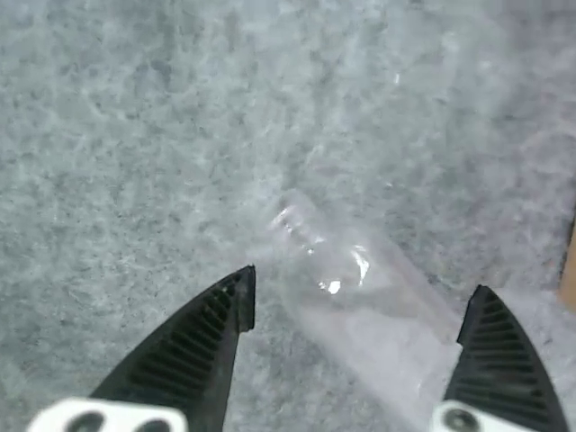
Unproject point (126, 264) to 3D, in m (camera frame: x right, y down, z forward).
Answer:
(-0.061, 0.017, 0.148)

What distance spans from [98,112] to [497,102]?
12.7cm

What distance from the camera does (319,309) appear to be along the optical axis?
6.39 inches

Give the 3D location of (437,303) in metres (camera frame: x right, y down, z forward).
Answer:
(0.057, 0.035, 0.165)

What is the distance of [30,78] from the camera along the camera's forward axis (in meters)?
0.121

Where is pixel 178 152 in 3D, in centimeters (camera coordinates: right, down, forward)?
(-3.8, -2.1, 13.2)

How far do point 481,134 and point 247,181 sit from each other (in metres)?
0.081

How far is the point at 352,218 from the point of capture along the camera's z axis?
0.481 feet

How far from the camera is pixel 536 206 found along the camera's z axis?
15.4 cm

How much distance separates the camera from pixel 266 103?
12.8 cm

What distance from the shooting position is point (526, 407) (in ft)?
0.255

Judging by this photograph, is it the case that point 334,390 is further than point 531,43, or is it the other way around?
point 334,390

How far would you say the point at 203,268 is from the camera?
0.150 meters

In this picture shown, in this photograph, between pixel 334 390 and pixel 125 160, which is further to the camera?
pixel 334 390

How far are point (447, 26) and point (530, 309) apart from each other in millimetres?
120

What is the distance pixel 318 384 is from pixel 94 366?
9.4 cm

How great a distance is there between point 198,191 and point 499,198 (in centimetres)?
10.8

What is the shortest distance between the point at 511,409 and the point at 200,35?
0.396 feet

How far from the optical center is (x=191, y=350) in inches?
3.79

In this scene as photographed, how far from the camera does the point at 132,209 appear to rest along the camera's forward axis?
0.139 metres
